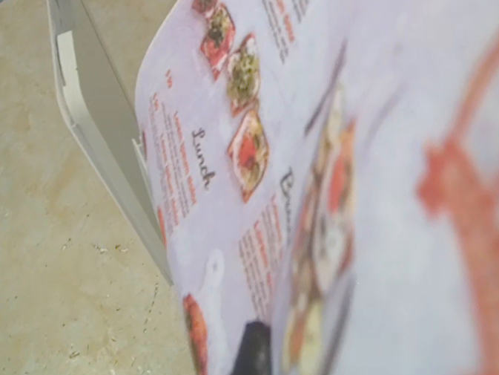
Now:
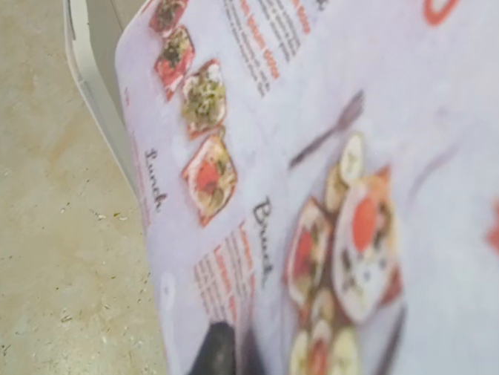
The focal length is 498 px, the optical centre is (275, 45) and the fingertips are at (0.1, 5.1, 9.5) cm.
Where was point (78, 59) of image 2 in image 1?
[68, 101]
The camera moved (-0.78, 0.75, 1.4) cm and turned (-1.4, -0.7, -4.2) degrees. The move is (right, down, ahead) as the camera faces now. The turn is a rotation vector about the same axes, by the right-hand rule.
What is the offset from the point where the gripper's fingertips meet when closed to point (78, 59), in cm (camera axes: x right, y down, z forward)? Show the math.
Same point in image 1: (68, 101)
Lens distortion: small, but non-square pixels can throw off triangulation
Depth by eye ≈ 23.9 cm
Right of the camera = (x - centre x) * depth / focal length = (78 - 275) * 23.9 / 498 = -9.5 cm
Down from the camera = (y - centre y) * depth / focal length = (59 - 45) * 23.9 / 498 = 0.7 cm
From the fingertips = (right, down, depth) - fingertips = (-9.5, 0.7, 23.9) - (0.1, 5.1, 9.5) = (-9.6, -4.4, 14.4) cm
Between the fingers? no
